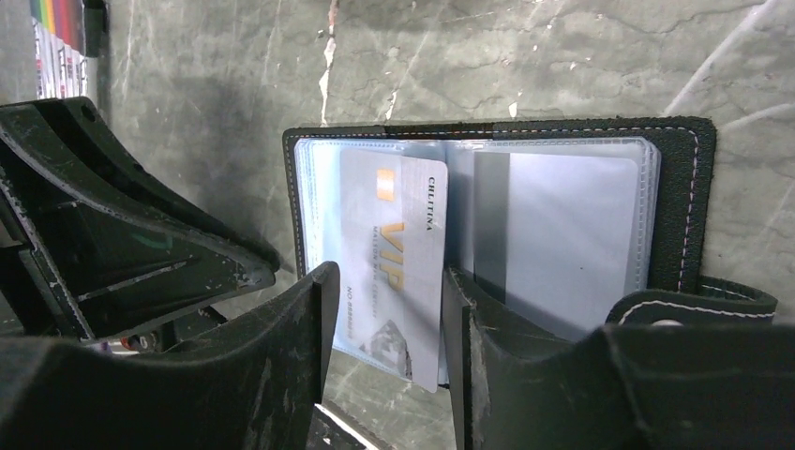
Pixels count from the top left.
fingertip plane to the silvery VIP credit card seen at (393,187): 2.3 cm
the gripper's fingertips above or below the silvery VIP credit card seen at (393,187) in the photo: below
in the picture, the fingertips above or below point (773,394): above
